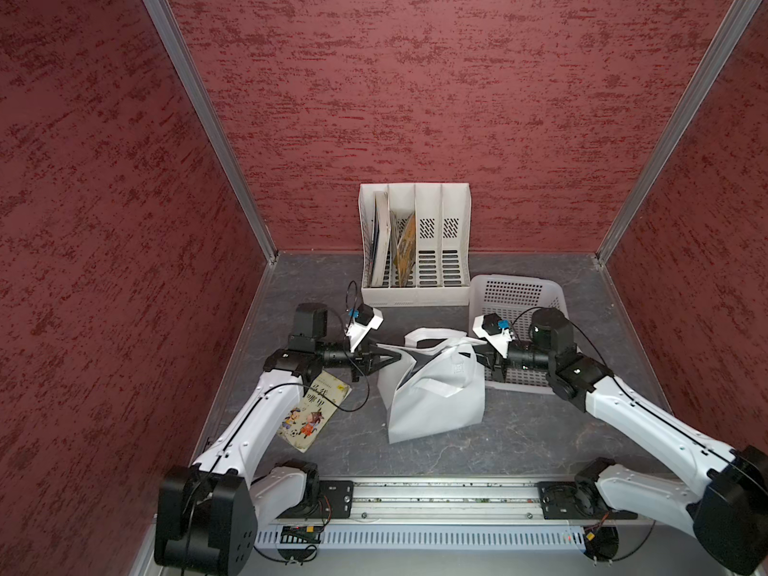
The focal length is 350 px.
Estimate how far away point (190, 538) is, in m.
0.404
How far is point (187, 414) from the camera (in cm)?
83.2
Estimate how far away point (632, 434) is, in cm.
51.3
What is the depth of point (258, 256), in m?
1.200
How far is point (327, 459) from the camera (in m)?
0.811
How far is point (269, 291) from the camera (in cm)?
114.7
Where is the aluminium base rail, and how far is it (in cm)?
(408, 503), 76.6 cm
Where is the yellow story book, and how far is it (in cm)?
(403, 230), 97.0 cm
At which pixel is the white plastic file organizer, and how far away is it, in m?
(414, 237), 1.038 m
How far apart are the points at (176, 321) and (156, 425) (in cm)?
22.3
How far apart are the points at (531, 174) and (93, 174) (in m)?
0.995
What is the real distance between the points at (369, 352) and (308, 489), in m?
0.284
